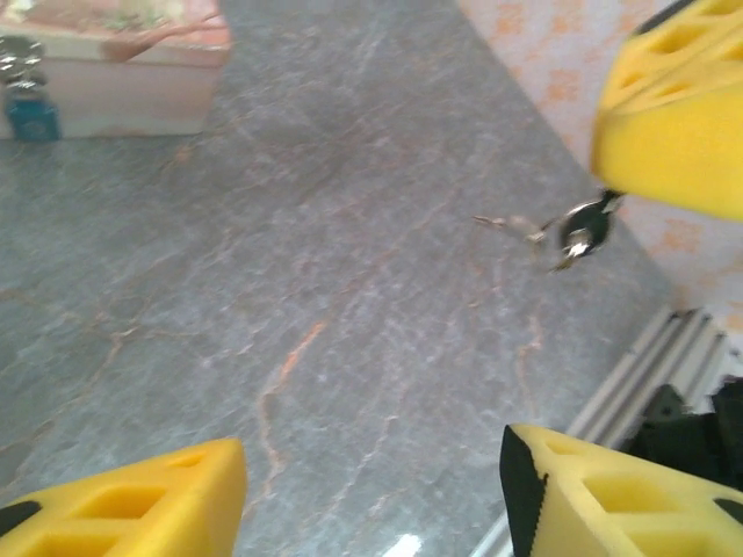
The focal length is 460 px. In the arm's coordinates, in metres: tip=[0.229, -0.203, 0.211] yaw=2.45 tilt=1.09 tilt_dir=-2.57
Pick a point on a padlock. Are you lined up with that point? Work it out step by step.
Padlock: pixel (31, 116)
Where the gripper would land, going straight down: (187, 515)
Gap right in the picture: about -0.138 m
Gap up in the picture: about 0.207 m
Picture right, in the arm's axes = (cos(yaw), sin(yaw)) = (cos(2.45), sin(2.45)) = (-0.770, 0.638)
Picture up, in the arm's axes = (-sin(yaw), cos(yaw)) = (-0.638, -0.770)
Move = gap right * picture right + gap up * picture up = -0.138 * (-0.770, 0.638) + 0.207 * (-0.638, -0.770) = (-0.026, -0.247) m
New position = tip + move = (0.229, -0.203) + (-0.026, -0.247) = (0.203, -0.450) m
Length of the move = sqrt((-0.026)^2 + (-0.247)^2) = 0.248 m
Lined up (within 0.02 m)? 0.248 >= 0.02, so no
